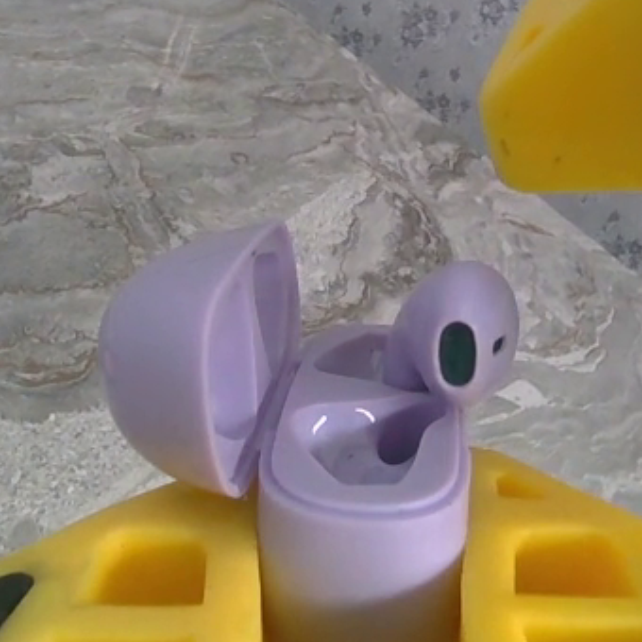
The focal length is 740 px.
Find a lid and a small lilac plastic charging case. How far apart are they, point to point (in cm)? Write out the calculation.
Lid: at (202, 329), depth ≈ 6.2 cm
Small lilac plastic charging case: at (219, 395), depth ≈ 6.5 cm
Gap in the image plane ≈ 0.6 cm
Depth gap = 6.5 - 6.2 = 0.3 cm
Distance = √(gap in the image plane² + depth gap²) = √(0.6² + 0.3²) = 0.7 cm
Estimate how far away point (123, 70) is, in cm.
51.0
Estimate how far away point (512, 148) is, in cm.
9.7
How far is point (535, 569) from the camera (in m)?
0.067
